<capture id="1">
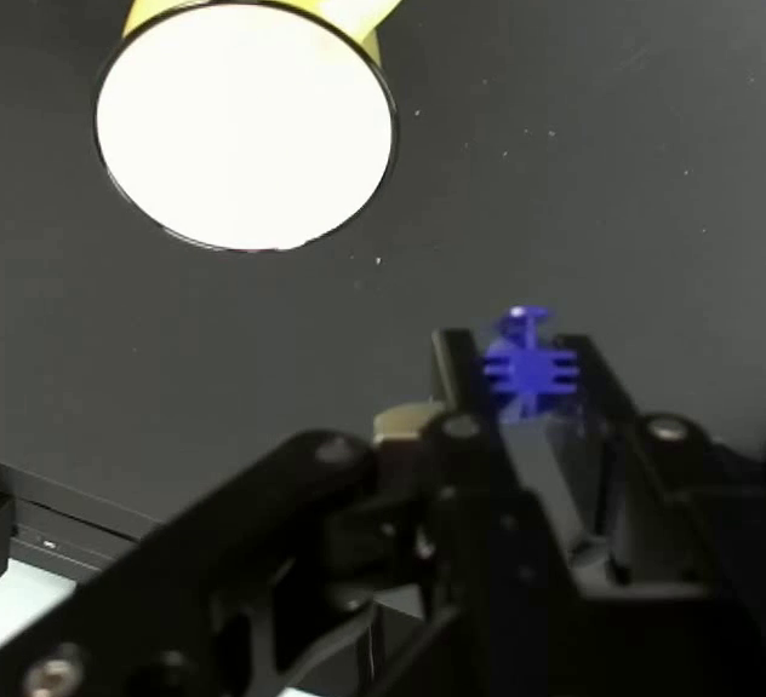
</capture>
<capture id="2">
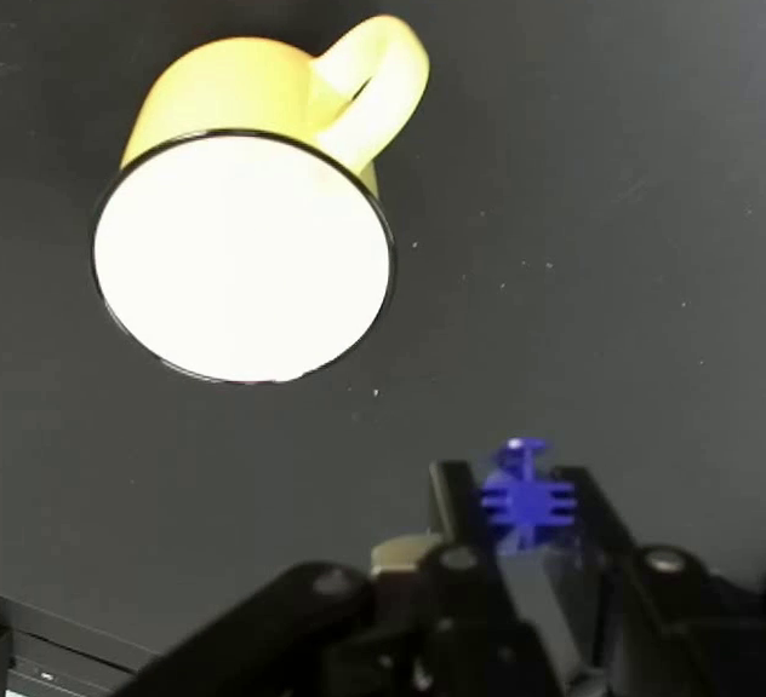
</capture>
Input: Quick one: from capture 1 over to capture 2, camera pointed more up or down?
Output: up
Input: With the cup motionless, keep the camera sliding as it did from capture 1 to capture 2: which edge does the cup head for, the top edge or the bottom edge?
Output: the bottom edge
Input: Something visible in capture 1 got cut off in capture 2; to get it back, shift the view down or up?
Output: down
